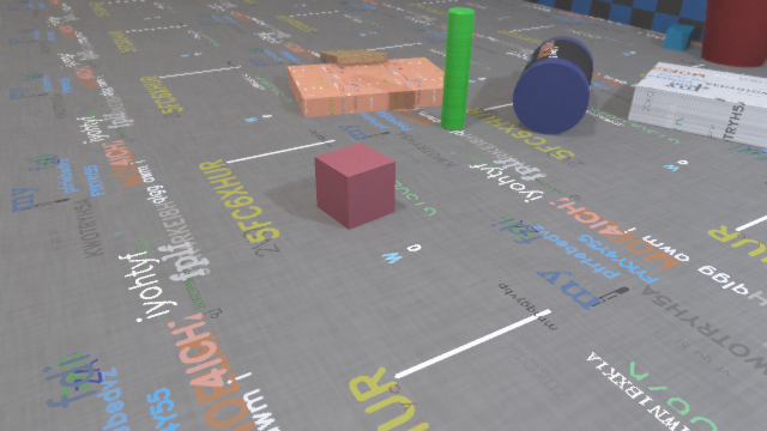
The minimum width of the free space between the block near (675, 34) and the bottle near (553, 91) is 21.3 cm.
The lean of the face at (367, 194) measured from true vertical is 0 degrees.
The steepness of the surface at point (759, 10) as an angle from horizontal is 81 degrees.
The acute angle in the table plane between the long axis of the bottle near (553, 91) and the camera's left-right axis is 70 degrees.
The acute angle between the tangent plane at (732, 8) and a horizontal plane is 81 degrees.
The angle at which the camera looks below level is 30 degrees.
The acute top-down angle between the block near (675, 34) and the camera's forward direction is 32 degrees.
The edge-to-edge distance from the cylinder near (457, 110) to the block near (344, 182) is 11.8 cm.
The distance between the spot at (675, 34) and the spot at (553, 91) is 33.9 cm.
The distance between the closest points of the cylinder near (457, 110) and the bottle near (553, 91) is 3.3 cm.
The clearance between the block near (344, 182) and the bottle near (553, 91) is 14.9 cm.
